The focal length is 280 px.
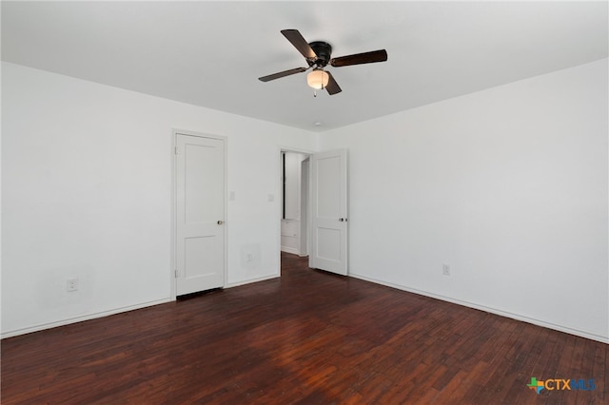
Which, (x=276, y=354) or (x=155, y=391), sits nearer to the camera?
(x=155, y=391)

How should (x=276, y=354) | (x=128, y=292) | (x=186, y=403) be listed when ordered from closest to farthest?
(x=186, y=403) < (x=276, y=354) < (x=128, y=292)

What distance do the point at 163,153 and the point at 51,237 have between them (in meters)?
1.44

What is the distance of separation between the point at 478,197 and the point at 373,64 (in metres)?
2.01

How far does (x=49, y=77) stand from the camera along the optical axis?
288 centimetres

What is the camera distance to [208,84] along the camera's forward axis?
3.17m

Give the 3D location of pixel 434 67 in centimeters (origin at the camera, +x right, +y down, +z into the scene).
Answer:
(125, -131, 274)

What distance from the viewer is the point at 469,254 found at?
3.44 m

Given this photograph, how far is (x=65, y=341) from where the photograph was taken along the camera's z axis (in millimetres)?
2617

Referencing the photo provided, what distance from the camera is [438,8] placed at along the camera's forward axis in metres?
1.89

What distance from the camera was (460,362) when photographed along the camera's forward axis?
2264 millimetres

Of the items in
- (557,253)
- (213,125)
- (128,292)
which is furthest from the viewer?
(213,125)

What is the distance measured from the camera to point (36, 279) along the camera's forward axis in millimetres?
2809

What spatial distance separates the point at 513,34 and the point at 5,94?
14.7 feet

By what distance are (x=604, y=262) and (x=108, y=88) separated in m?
5.34

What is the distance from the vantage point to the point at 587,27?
2109 mm

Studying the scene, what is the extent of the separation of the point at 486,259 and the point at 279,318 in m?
2.48

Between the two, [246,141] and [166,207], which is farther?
[246,141]

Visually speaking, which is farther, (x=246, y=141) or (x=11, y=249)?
(x=246, y=141)

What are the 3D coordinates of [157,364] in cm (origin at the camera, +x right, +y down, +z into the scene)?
(-116, 128, 224)

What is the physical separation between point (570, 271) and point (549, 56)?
2.03 meters

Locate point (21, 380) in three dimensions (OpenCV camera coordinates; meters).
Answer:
(-2.04, 1.29, 2.05)

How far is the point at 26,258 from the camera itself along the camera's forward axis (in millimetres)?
2764
